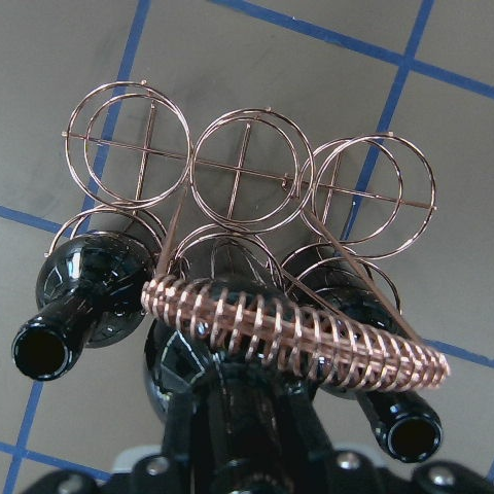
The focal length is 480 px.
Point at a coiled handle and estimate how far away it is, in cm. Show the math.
Location: (293, 329)
Endpoints: (143, 289), (442, 382)
Size in pixels = √((442 - 143)² + (382 - 289)²) = 313 px
True size ≈ 9.4 cm
Distance = focal length × true size / size in pixels = 480 × 9.4 / 313 = 14.4 cm
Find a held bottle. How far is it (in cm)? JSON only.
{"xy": [211, 381], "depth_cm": 14.9}
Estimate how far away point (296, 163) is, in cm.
42.3
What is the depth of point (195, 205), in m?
0.445
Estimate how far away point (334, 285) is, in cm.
33.3
